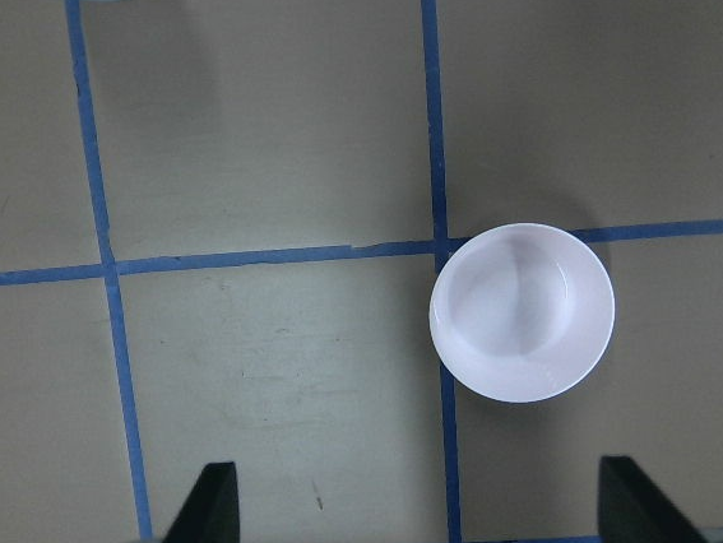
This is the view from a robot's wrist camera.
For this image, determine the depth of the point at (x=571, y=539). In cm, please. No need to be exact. Approximately 46 centimetres.
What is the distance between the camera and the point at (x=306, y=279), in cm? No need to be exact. Approximately 43 centimetres.
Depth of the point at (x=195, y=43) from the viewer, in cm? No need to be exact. Approximately 40 centimetres.
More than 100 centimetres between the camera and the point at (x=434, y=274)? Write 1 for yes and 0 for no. 0
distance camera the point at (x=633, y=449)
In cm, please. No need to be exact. Approximately 44 centimetres.
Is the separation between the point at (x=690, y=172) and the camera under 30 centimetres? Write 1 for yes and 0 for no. 0
